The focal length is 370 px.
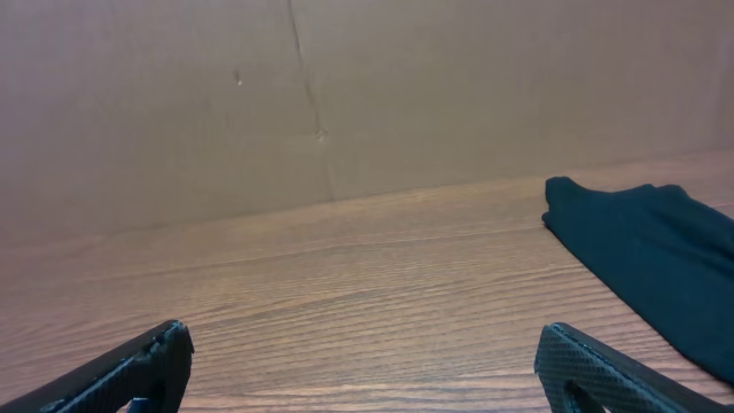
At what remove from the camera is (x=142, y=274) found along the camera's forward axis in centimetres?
53.4

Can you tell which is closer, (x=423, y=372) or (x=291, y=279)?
(x=423, y=372)

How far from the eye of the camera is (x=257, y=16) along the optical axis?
0.52 m

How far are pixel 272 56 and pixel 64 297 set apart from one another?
0.45 metres

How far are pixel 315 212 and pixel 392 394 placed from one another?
0.38 m

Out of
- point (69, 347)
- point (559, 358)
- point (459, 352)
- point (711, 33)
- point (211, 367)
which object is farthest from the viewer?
point (711, 33)

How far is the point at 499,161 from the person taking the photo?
610 millimetres

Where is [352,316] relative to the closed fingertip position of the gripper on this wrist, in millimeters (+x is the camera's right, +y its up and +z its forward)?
(-11, -79, 286)

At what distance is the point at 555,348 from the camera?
8.7 cm

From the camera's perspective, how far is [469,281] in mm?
399

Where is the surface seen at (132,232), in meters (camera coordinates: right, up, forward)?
(-0.428, -0.051, 0.684)

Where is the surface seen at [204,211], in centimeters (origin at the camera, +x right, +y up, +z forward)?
(-28.6, -1.2, 66.7)

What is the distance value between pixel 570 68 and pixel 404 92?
0.25 meters

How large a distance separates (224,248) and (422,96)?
38.0 cm

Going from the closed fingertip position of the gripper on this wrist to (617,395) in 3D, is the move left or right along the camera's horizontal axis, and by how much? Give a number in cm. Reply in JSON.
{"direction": "right", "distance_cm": 4.6}

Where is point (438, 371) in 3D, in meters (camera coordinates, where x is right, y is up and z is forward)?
(0.061, -0.136, 0.303)

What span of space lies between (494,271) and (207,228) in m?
0.48

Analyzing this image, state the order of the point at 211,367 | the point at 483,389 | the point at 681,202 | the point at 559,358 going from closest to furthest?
the point at 559,358 < the point at 483,389 < the point at 211,367 < the point at 681,202

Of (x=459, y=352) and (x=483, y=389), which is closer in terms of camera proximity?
(x=483, y=389)

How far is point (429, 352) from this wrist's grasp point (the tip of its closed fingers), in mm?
252

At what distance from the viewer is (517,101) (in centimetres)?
56.6

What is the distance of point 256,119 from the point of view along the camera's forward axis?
59.1 centimetres

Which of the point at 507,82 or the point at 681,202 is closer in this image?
the point at 681,202

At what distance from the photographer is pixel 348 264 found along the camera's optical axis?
18.43 inches

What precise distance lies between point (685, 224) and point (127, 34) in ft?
2.51

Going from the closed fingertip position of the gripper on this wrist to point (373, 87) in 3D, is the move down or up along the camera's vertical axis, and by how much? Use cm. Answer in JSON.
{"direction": "up", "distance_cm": 21.2}

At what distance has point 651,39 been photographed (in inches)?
20.64
